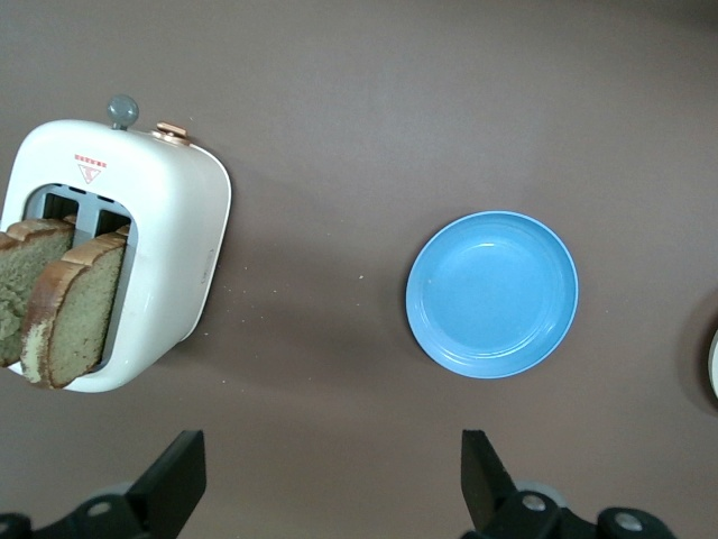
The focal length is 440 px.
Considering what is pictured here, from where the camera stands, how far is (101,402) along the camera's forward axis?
54.4 centimetres

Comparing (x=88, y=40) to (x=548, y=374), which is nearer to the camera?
(x=88, y=40)

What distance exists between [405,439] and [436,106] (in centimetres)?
41.0

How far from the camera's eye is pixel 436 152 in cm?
49.2

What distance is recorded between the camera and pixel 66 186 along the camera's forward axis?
33.5cm

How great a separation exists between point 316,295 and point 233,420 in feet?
0.65

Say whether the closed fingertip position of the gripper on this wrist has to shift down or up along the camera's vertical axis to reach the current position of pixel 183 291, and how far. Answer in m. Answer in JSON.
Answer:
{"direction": "up", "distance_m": 0.046}

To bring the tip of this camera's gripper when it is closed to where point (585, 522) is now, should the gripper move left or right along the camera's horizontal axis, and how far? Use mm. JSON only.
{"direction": "right", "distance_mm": 64}

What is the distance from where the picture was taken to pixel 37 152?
327mm

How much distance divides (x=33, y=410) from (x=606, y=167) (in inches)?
29.90

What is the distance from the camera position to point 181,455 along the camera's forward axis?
131 millimetres

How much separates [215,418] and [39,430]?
8.90 inches

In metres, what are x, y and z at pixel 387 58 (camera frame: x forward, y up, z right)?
(0.471, 0.235, 0.027)

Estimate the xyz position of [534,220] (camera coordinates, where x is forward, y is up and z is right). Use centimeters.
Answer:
(48.6, 6.0, 19.3)

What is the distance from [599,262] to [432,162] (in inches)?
9.31

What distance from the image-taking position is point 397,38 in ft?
1.53

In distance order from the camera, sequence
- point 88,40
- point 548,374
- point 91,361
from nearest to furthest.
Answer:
point 91,361, point 88,40, point 548,374

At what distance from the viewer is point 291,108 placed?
479mm

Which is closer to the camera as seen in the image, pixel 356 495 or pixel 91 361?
pixel 91 361

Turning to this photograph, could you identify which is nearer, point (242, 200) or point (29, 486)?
point (242, 200)

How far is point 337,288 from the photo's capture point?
520mm

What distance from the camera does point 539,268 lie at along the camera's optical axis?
0.51 meters

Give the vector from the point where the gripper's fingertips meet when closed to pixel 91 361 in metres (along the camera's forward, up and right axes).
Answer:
(0.190, -0.009, -0.212)

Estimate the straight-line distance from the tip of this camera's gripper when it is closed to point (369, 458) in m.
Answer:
0.44

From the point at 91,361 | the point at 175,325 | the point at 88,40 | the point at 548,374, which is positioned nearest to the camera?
the point at 91,361

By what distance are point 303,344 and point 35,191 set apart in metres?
0.31

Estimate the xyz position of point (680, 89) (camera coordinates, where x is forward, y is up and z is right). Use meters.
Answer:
(0.483, 0.207, 0.356)
